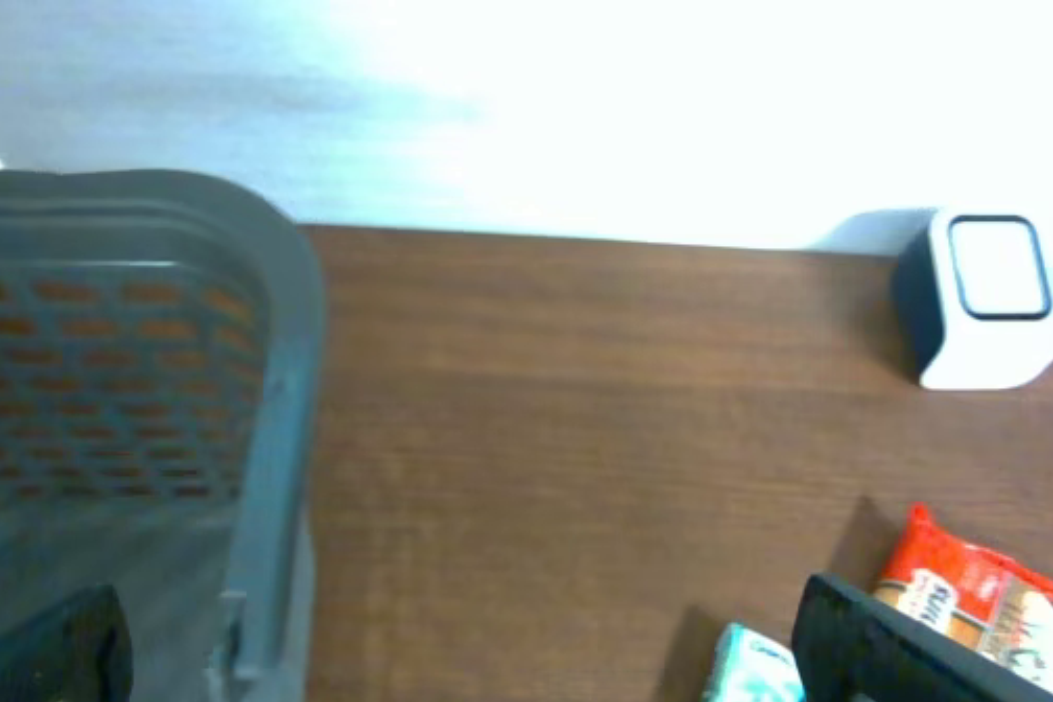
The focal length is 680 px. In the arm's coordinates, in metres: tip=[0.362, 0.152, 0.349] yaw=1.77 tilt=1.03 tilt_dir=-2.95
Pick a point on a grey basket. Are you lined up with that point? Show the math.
Grey basket: at (61, 322)
Where the gripper would land if lowered straight down: below the image
Error right in the image: about -0.171 m
Error up in the image: about 0.152 m
Image right, in the arm's axes = (cos(yaw), sin(yaw)) = (cos(1.77), sin(1.77)) = (-0.198, 0.980)
Image up, in the arm's axes = (-sin(yaw), cos(yaw)) = (-0.980, -0.198)
Move = error right * image right + error up * image up = -0.171 * (-0.198, 0.980) + 0.152 * (-0.980, -0.198) = (-0.115, -0.198) m
Target = tip + move = (0.362, 0.152) + (-0.115, -0.198) = (0.247, -0.046) m
Length of the move = sqrt((-0.115)^2 + (-0.198)^2) = 0.229 m
Lined up (within 0.02 m)? 0.229 >= 0.02, so no
